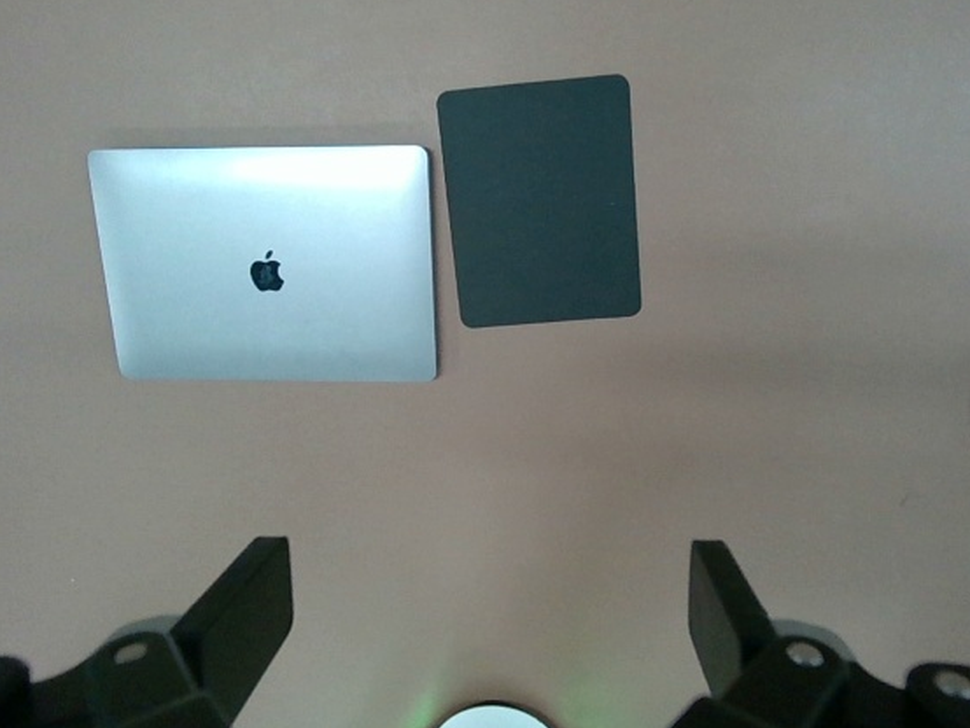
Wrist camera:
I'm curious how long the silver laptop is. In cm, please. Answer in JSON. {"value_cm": 30.4}
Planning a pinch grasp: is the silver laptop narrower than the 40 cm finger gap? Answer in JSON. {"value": true}
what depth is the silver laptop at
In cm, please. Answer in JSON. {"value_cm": 60.9}
